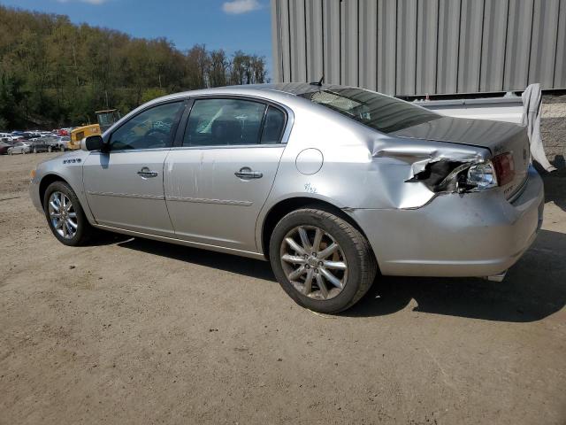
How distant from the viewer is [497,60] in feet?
22.7

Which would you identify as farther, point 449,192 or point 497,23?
point 497,23

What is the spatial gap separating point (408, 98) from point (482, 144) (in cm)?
512

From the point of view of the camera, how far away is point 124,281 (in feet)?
13.9

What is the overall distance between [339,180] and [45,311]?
245cm

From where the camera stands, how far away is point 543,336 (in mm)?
2934

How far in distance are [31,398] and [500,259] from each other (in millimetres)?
2727

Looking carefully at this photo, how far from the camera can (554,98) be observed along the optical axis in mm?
6723

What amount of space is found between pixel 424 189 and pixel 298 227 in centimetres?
90

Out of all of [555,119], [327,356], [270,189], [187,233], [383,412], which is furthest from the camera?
[555,119]

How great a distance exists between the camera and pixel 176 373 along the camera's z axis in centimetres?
280

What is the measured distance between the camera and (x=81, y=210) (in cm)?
498

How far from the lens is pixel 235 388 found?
2637 millimetres

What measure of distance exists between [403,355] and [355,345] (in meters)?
0.30

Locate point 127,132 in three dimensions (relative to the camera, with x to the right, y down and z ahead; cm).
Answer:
(-144, -74, 452)

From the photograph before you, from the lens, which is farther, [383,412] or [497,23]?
[497,23]

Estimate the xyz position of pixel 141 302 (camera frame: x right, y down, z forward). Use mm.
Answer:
(-1103, 698, 3781)

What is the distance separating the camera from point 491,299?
3.44 m

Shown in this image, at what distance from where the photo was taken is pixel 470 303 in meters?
3.41

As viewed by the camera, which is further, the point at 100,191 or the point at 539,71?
the point at 539,71

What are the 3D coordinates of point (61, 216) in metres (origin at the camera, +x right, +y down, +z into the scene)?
(-2.37, 0.04, 5.21)

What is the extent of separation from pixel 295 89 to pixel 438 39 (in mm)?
4395

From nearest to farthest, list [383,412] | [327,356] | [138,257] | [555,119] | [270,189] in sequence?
[383,412]
[327,356]
[270,189]
[138,257]
[555,119]
